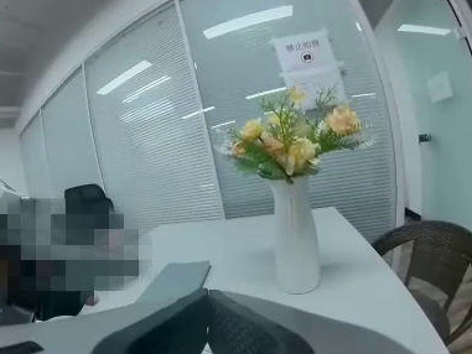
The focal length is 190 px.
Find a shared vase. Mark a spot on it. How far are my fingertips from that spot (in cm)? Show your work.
Where the fingertips would meet: at (200, 283), depth ≈ 10.7 cm
Shared vase: at (297, 238), depth ≈ 31.3 cm
Forward = object depth - fingertip depth = 31.3 - 10.7 = 20.6 cm
Right of the fingertips ≈ 16.1 cm
Down from the fingertips ≈ 2.3 cm
Total distance = √(forward² + right² + down²) = √(20.6² + 16.1² + 2.3²) = 26.2 cm
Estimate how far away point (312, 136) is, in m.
0.265
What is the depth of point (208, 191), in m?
1.199
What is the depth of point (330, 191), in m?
0.942
